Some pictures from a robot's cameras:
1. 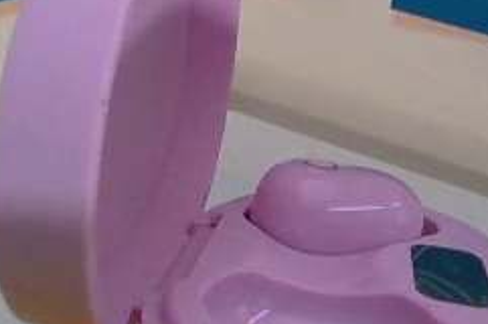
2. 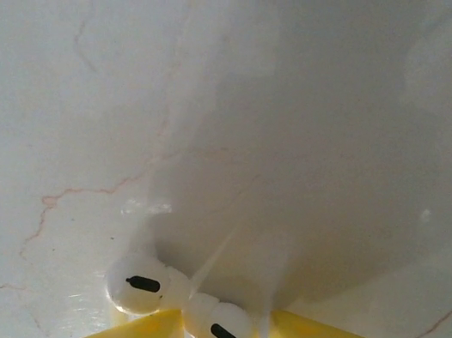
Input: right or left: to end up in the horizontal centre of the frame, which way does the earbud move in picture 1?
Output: left
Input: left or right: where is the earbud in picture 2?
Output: left
